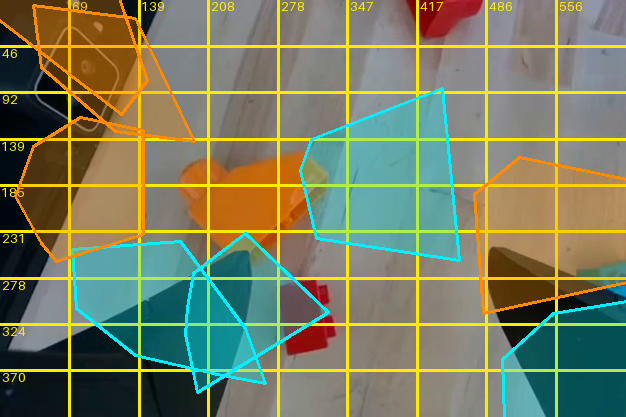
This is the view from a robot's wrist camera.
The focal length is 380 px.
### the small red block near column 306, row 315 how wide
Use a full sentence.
The estimated width of the small red block near column 306, row 315 is 2.0 cm.

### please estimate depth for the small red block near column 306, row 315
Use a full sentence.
The distance from the camera to the small red block near column 306, row 315 is 17.7 cm.

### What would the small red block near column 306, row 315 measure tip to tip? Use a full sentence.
The overall length of the small red block near column 306, row 315 works out to 3.2 cm.

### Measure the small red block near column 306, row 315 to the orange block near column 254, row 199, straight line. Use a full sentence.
The distance separating the small red block near column 306, row 315 and the orange block near column 254, row 199 is roughly 6.2 cm.

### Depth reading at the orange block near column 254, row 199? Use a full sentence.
The estimated depth of the orange block near column 254, row 199 from the camera is 18.7 cm.

